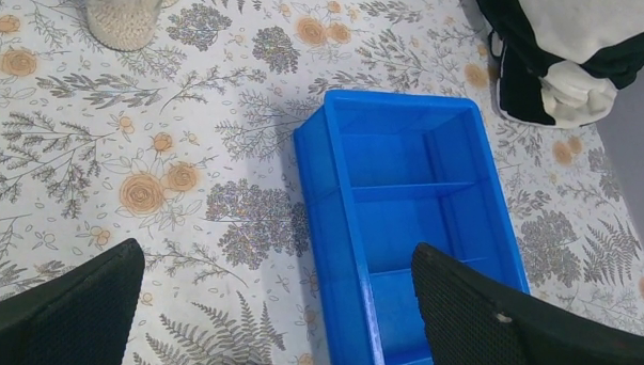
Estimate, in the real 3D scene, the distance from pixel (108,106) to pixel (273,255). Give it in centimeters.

Roughly 21.2 cm.

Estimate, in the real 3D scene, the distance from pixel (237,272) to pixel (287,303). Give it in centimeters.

Roughly 5.8 cm.

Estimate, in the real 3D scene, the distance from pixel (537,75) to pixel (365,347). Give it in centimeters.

Roughly 51.1 cm.

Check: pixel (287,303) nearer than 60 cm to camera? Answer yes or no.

Yes.

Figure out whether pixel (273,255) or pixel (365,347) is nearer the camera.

Pixel (365,347).

